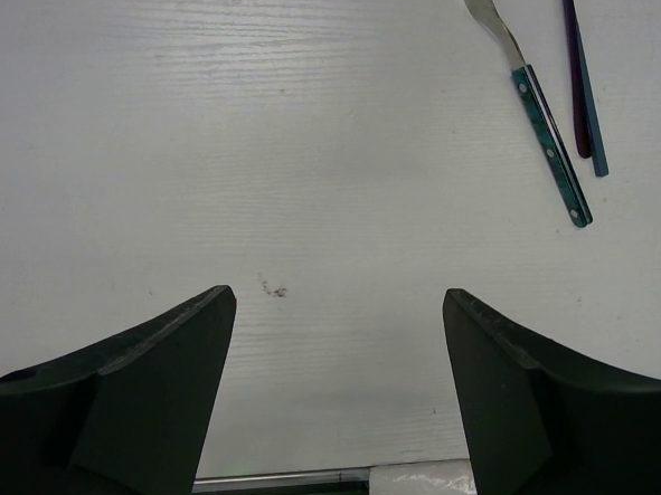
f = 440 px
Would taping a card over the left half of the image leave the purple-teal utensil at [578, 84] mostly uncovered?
yes
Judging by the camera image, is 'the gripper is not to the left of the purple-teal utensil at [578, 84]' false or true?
false
